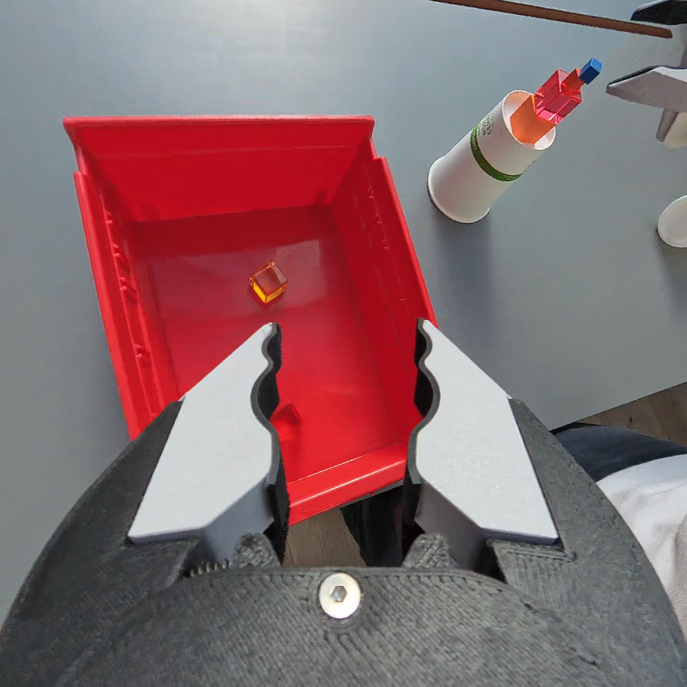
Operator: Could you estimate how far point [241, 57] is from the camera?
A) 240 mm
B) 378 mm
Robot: B) 378 mm
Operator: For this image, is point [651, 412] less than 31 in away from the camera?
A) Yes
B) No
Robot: B) No
